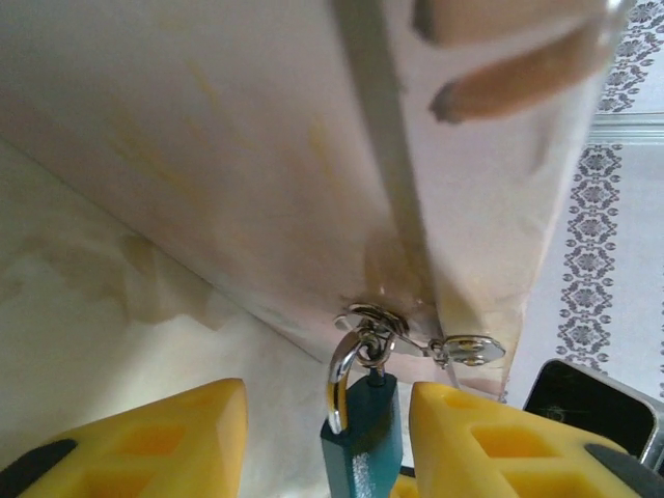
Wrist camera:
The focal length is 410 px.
The silver shackle at [337, 386] vs the spot at pixel [517, 371]: is the first one nearer the camera? Return JSON.

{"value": true}

how much further is the metal hasp at [379, 324] than the spot at pixel [129, 450] from the cam
In cm, please. Return JSON.

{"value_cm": 2.1}

How far off is the padlock at [363, 441] from whoever took this picture? In cm, please. Return JSON.

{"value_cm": 8.8}

When you look at this photo, can you tell me which of the two, the spot at pixel [504, 442] or the spot at pixel [308, 303], is positioned farther away from the camera that took it? Return JSON.

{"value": "spot at pixel [308, 303]"}

Determine whether the spot at pixel [138, 301] or the spot at pixel [611, 308] is closer to the camera. Return JSON.

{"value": "spot at pixel [138, 301]"}

Depth reading at the spot at pixel [109, 314]? In cm, please. Return JSON.

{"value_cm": 9.3}

Next, the distance between the padlock at [363, 441] and the silver shackle at [337, 386]. In cm, please. Return JSON.

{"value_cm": 1.3}

